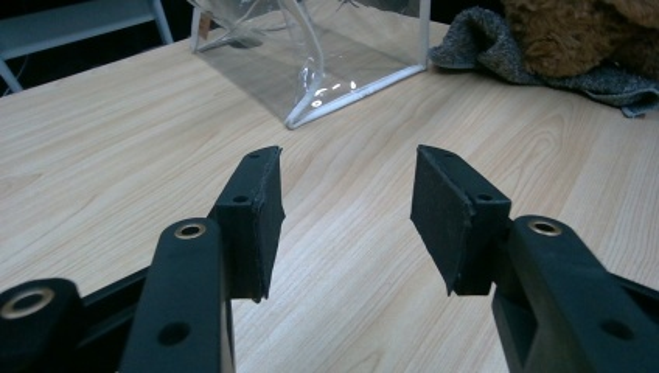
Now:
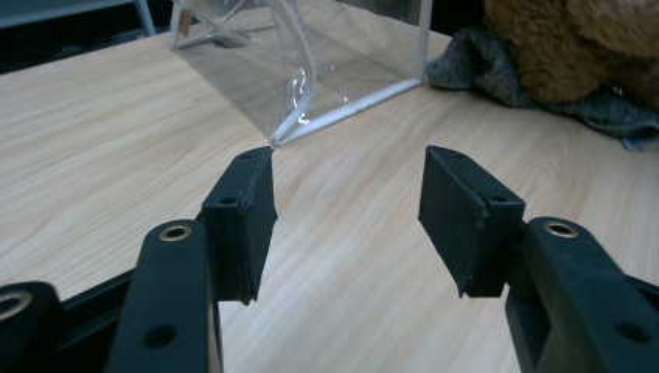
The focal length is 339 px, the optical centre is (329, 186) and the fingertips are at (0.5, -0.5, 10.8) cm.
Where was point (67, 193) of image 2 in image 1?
[110, 174]
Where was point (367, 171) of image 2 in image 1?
[374, 146]
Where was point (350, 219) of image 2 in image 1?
[359, 186]
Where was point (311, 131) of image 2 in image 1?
[322, 114]
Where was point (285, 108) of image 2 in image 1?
[297, 95]
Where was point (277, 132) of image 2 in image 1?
[290, 116]
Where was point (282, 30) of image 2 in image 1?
[293, 28]
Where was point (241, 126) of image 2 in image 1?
[258, 114]
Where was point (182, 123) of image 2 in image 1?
[205, 114]
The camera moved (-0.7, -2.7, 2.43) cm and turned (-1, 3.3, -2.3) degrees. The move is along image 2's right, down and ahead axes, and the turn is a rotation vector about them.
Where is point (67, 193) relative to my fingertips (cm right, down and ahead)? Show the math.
In image 1: (110, 174)
Lens distortion: small
Corrected for the turn = (110, 174) rotated by (1, -3.3, 2.3) degrees = (82, 158)
Disparity in y = 158 − 193 = -35 px
Pixels from centre = 158 − 186 = -28 px
Depth = (focal length × move down − pixels from centre × move ahead) ÷ disparity = (339 × (-2.7) − (-28) × 2.43) ÷ (-35) = (-915.3 − (-68.04)) ÷ (-35) = -847.26 ÷ (-35) = 24.2 cm
Right of the camera ≈ -19.0 cm
Down from the camera ≈ 0.5 cm
Offset = (right, down, depth) − fingertips = (-19.0, 0.5, 24.2) − (0.5, -0.5, 10.8) = (-19.5, 1.0, 13.4) cm
If I closed now, would that point be between the fingertips? no
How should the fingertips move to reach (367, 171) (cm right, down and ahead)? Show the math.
In image 1: (374, 146)
Lens distortion: small
Corrected for the turn = (374, 146) rotated by (1, -3.3, 2.3) degrees = (356, 142)
Disparity in y = 142 − 171 = -29 px
Pixels from centre = 142 − 186 = -44 px
Depth = (focal length × move down − pixels from centre × move ahead) ÷ disparity = (339 × (-2.7) − (-44) × 2.43) ÷ (-29) = (-915.3 − (-106.92)) ÷ (-29) = -808.38 ÷ (-29) = 27.9 cm
Right of the camera = (x − centre x) × depth ÷ focal length = (367 − 329) × 27.9 ÷ 339 = 3.1 cm
Down from the camera = (y − centre y) × depth ÷ focal length = (171 − 186) × 27.9 ÷ 339 = -1.2 cm
Offset = (right, down, depth) − fingertips = (3.1, -1.2, 27.9) − (0.5, -0.5, 10.8) = (2.6, -0.7, 17.1) cm
If I closed now, would that point be between the fingertips? no
